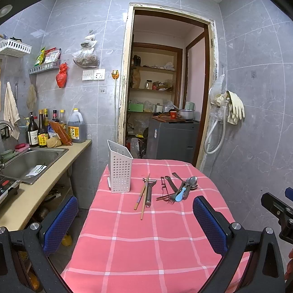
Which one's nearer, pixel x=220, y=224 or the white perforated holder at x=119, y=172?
pixel x=220, y=224
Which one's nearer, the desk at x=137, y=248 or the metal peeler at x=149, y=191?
desk
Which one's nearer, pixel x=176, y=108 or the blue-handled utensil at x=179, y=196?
blue-handled utensil at x=179, y=196
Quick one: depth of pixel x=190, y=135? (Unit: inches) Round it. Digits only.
59
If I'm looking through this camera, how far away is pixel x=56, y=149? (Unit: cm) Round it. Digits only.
78
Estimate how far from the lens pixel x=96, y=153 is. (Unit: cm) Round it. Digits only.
106
